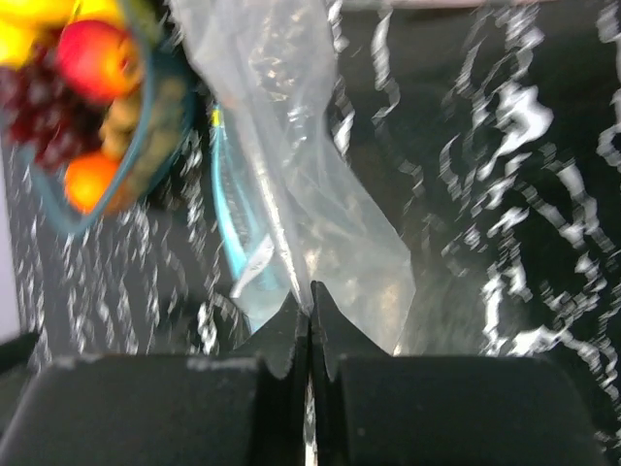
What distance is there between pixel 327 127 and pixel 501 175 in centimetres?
13.6

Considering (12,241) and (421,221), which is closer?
(421,221)

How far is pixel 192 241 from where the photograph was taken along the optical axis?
413 mm

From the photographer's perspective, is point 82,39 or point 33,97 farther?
point 33,97

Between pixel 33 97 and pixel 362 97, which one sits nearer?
pixel 362 97

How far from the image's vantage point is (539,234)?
0.232 metres

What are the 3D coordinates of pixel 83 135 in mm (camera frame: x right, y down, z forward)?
(-234, -103, 381)

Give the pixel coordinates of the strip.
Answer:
(228, 217)

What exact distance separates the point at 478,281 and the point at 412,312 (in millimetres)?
53

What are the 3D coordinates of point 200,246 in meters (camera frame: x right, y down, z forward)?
(-0.122, 0.010, 0.406)

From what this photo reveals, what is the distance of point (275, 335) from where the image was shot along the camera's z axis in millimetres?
89

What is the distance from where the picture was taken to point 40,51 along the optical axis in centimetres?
36.5

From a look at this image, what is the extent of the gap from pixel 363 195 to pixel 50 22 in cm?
37.3

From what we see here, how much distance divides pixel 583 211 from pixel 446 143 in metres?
0.091

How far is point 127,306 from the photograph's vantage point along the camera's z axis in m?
0.497

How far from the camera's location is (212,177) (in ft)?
1.270

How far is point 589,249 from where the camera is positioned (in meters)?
0.219

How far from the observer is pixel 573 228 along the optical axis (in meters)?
0.222
